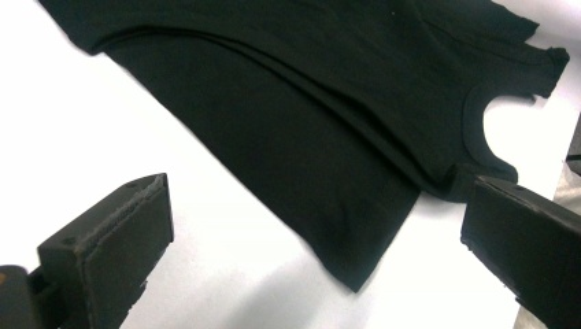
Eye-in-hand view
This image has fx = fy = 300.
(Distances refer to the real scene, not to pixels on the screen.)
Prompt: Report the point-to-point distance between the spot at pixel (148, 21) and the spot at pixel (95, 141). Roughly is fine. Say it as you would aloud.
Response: Ten centimetres

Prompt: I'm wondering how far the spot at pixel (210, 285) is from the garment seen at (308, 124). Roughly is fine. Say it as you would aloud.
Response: Eleven centimetres

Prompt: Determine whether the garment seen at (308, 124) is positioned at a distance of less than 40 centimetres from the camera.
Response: Yes

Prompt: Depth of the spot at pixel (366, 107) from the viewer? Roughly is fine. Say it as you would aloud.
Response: Nineteen centimetres

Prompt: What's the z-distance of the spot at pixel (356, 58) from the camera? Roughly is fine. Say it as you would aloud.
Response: Twenty-three centimetres

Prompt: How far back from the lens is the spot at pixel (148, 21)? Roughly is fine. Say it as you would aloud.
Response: Twenty centimetres

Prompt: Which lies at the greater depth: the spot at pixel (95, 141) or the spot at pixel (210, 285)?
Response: The spot at pixel (95, 141)

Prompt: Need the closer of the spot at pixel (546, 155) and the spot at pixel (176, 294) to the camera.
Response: The spot at pixel (176, 294)

